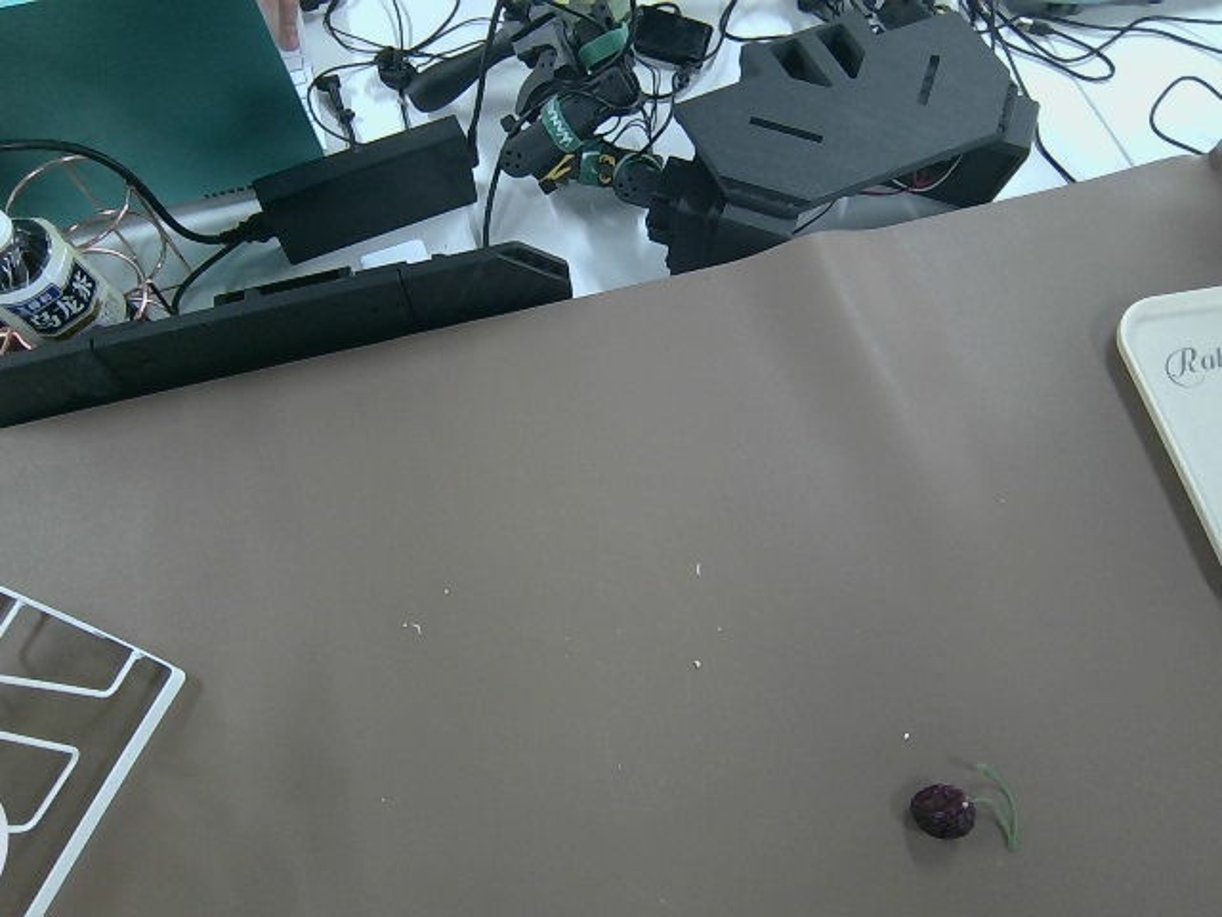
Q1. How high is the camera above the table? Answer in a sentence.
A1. The camera is at 49.8 centimeters.

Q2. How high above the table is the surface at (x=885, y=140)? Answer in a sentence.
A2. It's 2.1 centimeters up.

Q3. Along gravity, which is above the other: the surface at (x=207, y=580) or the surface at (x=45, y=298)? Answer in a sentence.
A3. It's the surface at (x=45, y=298).

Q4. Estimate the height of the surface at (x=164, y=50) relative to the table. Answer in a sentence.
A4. Its height is 8.3 centimeters.

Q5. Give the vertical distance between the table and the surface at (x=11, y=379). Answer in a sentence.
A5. Its height is 3.5 centimeters.

